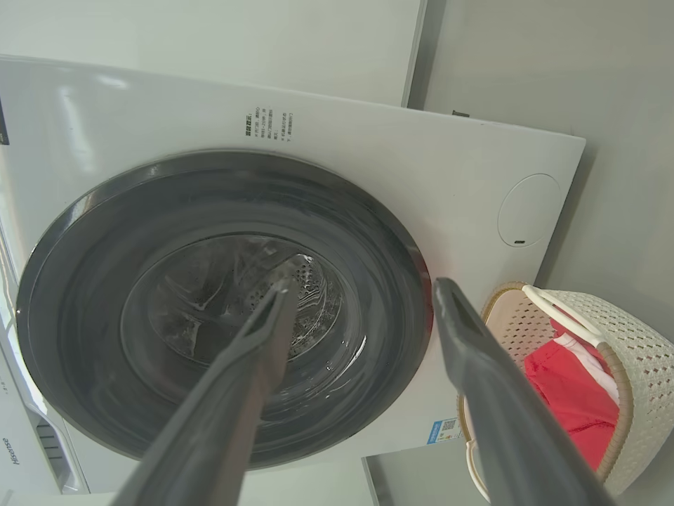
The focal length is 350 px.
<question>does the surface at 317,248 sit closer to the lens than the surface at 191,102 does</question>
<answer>nope</answer>
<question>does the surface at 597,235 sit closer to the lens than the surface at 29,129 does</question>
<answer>nope</answer>
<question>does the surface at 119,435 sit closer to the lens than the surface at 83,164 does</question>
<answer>nope</answer>
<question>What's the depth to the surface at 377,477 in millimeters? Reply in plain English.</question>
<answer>The surface at 377,477 sits 1393 millimeters from the camera.</answer>
